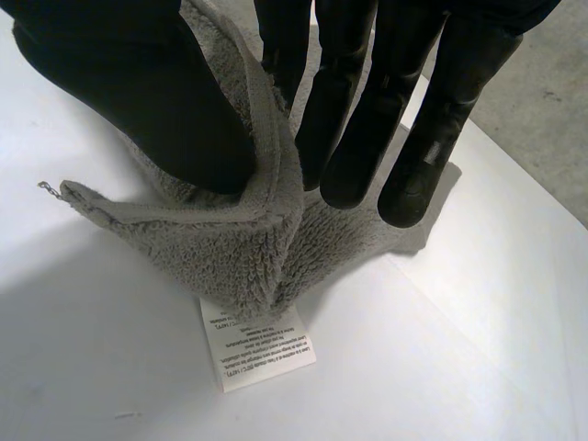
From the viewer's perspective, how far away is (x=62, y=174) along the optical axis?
0.480ft

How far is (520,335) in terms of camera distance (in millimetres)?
271

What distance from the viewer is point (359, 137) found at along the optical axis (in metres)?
0.125

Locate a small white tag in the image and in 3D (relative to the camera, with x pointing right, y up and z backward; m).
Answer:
(258, 348), at (-0.013, -0.054, -0.149)

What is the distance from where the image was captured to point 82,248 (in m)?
0.133

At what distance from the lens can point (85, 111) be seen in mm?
170

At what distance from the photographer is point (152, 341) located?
12.8 cm

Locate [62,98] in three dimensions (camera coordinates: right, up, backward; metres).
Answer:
(-0.107, 0.055, -0.167)

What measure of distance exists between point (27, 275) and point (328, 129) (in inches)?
4.66

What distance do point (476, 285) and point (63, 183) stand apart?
0.917 ft

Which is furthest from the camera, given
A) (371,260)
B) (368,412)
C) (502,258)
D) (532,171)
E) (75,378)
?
(532,171)

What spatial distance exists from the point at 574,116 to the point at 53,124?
72.4 centimetres

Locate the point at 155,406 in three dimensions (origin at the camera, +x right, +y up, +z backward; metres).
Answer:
(-0.044, -0.062, -0.118)

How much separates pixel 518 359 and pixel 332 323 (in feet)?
0.535

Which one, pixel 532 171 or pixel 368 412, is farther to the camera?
pixel 532 171

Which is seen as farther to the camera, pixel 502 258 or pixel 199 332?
pixel 502 258

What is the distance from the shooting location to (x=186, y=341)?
5.30 inches

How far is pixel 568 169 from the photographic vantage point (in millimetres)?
620
